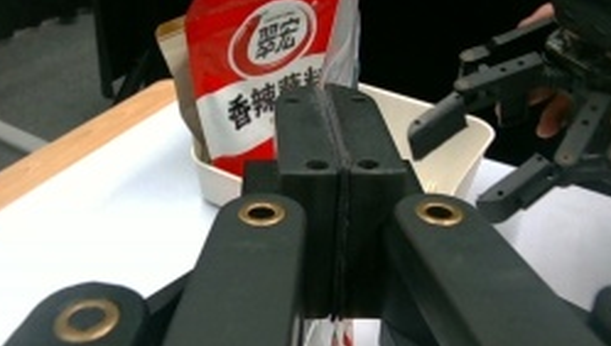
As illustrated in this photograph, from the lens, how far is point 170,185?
0.51 meters

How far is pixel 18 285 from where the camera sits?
1.300 feet

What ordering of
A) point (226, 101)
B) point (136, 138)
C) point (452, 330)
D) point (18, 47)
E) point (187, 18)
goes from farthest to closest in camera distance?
point (18, 47) → point (136, 138) → point (226, 101) → point (187, 18) → point (452, 330)

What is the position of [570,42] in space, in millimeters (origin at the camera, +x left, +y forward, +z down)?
(-141, 287, -70)

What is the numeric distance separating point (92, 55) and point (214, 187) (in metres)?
2.06

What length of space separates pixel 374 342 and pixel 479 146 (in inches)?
7.63

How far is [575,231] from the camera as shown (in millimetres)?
496

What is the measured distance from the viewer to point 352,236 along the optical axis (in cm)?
9.1

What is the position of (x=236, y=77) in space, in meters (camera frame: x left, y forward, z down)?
(0.056, 0.425, -0.077)

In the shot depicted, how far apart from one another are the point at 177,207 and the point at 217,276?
43.4 centimetres

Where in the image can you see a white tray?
(406, 123)

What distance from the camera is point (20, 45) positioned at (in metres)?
2.31

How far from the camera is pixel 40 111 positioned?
6.086ft

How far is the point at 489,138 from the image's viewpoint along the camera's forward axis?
17.80 inches

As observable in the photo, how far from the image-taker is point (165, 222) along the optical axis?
46.7cm

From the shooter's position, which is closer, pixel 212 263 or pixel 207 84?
pixel 212 263

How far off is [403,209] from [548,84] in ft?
0.83

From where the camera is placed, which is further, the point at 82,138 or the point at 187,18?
the point at 82,138
